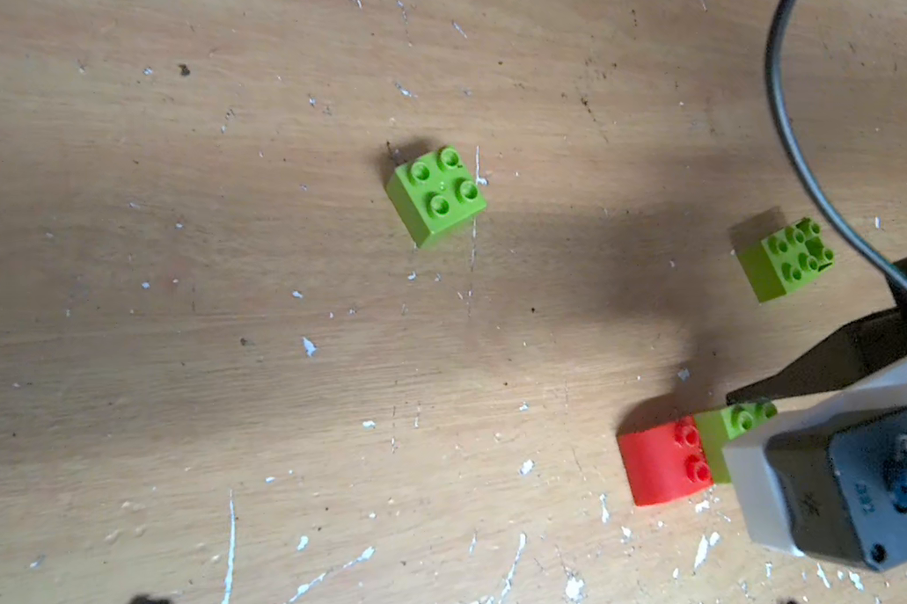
Viewing this photo upside down, on which side of the lime green lego brick located at (x=435, y=195) does the red plastic brick located at (x=663, y=455) appear: right or left? Left.
Nudge the red plastic brick located at (x=663, y=455) a little rightward in the picture: are the lime green lego brick located at (x=435, y=195) and the red plastic brick located at (x=663, y=455) then closer together or further apart? Further apart.
